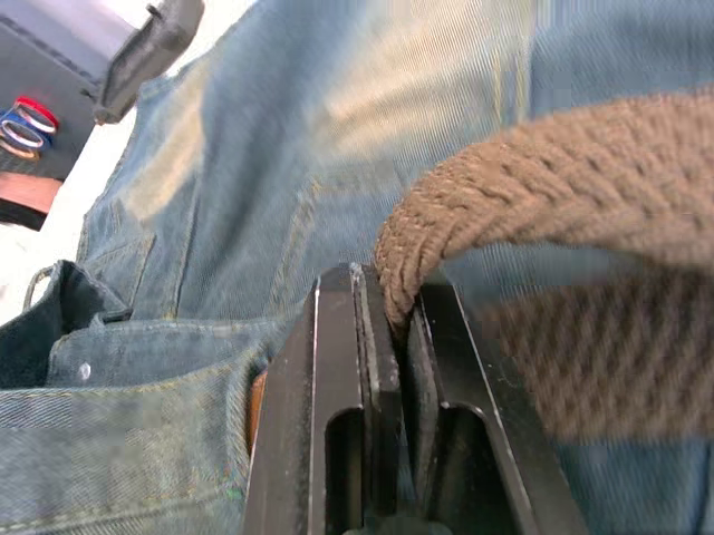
Operator: Which one is deeper in the image, the spot at [614, 175] or the spot at [242, 187]?
Robot: The spot at [242, 187].
Operator: Compared with the spot at [317, 123], is the spot at [58, 237] farther from the camera? (Y/N)
Robot: Y.
Operator: Depth ordering question: the spot at [314, 200] in front of the spot at [632, 390] relative to the camera? (Y/N)
Robot: N.
Operator: How far is the spot at [614, 175] away from the spot at [632, 390]?
Robot: Approximately 1.7 in.
Operator: Range to the spot at [427, 148]?
Robot: Approximately 6.3 in.
